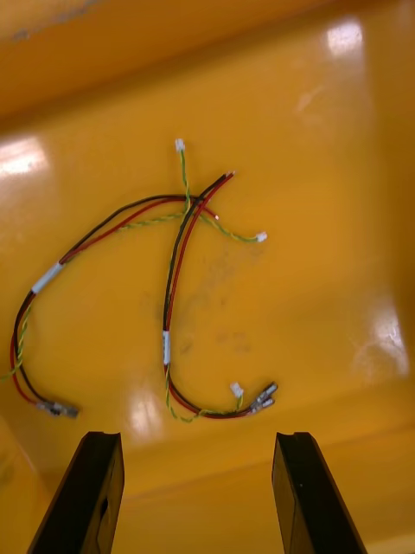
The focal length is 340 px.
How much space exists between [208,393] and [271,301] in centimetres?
7.7

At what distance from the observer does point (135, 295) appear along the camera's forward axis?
0.205 meters

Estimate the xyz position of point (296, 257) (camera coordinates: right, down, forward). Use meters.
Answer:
(0.057, -0.011, 0.201)

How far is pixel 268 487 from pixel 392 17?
0.286 m

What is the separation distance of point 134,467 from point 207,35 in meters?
0.272

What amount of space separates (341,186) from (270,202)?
4.1cm

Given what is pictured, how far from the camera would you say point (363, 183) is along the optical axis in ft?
0.617

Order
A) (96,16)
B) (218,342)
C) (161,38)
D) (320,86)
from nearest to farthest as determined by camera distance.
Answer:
(96,16) → (161,38) → (320,86) → (218,342)

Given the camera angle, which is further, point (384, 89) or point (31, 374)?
point (31, 374)

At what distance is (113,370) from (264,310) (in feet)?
0.343

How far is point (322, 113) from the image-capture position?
0.577ft

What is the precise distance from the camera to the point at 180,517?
0.781ft

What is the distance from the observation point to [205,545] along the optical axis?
21.8 centimetres

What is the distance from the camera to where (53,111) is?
17.1 centimetres

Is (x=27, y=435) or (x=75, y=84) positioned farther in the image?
(x=27, y=435)

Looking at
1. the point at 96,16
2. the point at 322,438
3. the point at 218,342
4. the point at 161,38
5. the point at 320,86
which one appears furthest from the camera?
the point at 322,438

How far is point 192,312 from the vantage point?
0.690 ft

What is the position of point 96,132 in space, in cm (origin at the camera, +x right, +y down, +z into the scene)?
(-5.4, -7.4, 17.5)

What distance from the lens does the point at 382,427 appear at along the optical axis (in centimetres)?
24.5

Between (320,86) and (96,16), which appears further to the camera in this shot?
(320,86)

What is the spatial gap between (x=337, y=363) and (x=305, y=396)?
31mm

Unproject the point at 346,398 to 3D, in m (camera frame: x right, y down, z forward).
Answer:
(0.101, 0.085, 0.235)

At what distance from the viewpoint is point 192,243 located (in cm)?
19.6
